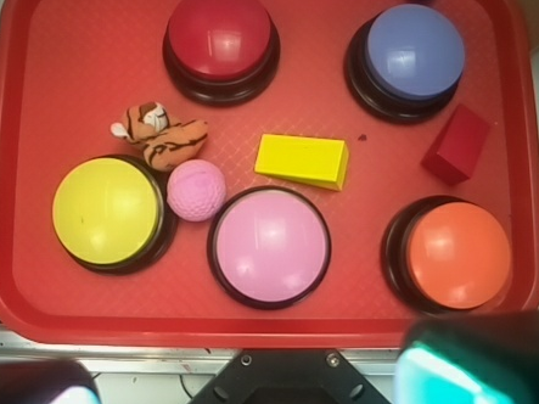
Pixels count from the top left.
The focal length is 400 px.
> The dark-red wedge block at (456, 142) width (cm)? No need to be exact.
3 cm.
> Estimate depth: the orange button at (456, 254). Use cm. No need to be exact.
26 cm.
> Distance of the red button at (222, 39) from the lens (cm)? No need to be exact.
28 cm.
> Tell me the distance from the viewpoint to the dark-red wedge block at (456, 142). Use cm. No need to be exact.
28 cm.
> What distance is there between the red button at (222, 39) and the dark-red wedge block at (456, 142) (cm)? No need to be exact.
18 cm.
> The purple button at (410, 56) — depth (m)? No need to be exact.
0.27 m.
